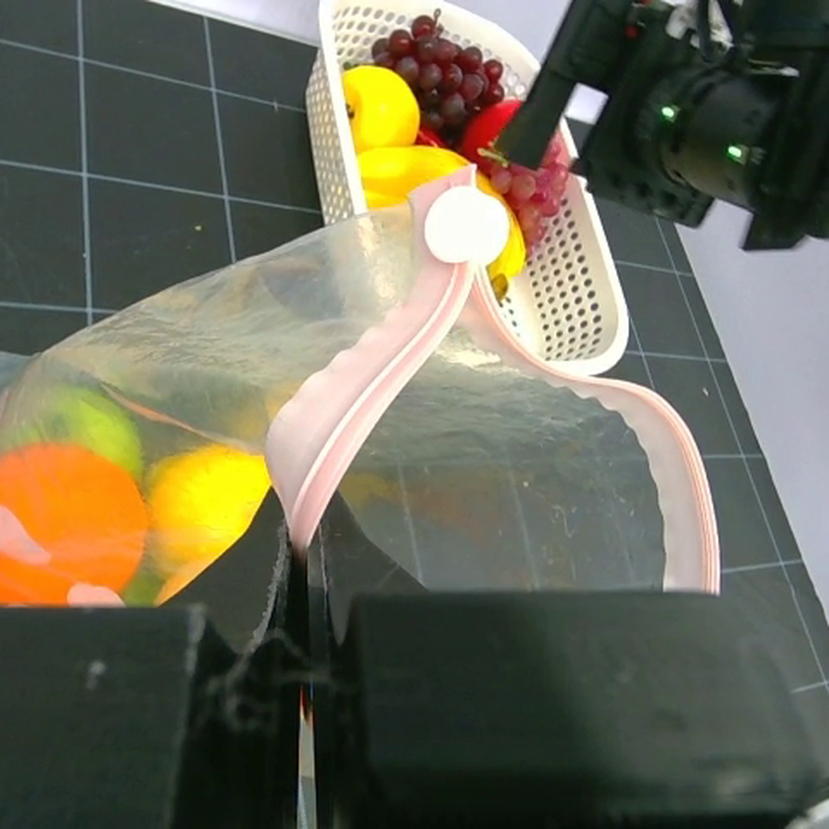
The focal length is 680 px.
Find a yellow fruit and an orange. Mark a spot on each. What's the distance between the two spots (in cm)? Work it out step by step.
Yellow fruit: pixel (382, 107), depth ≈ 53.5 cm
Orange: pixel (49, 522), depth ≈ 28.9 cm
Offset across the image ≈ 33.4 cm
Depth offset = 53.5 − 28.9 = 24.6 cm
Straight-line distance = √(offset across the image² + depth offset²) = √(33.4² + 24.6²) = 41.5 cm
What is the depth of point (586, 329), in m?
0.556
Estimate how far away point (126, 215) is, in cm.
47.5
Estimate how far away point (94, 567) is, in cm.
29.0
